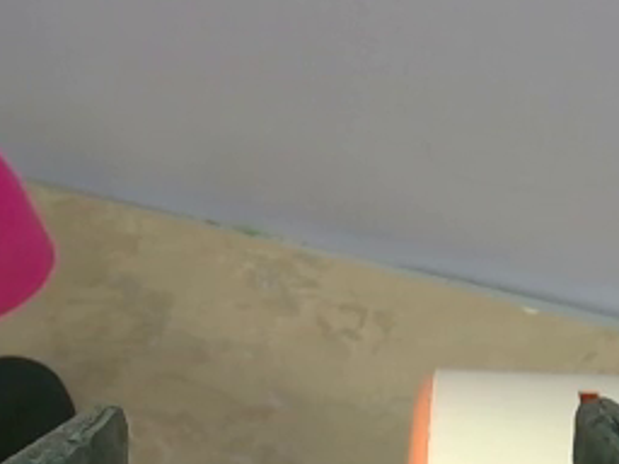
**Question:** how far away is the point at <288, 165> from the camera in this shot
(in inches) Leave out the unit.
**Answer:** 29.1

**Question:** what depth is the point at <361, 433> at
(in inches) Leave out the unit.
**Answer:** 24.4

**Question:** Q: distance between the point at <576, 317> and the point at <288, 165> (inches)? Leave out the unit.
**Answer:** 9.6

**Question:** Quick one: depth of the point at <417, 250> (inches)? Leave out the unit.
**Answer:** 28.7

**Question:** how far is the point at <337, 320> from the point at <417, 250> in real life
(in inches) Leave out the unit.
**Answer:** 3.4

